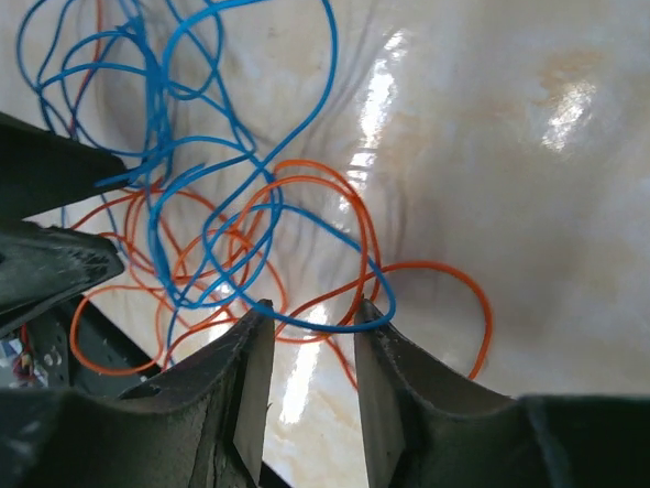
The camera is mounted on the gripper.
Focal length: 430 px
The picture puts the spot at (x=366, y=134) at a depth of 14 cm.
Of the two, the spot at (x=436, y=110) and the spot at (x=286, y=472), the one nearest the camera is the spot at (x=436, y=110).
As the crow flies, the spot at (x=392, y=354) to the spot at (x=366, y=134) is 7 cm.
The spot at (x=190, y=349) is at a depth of 24 cm.
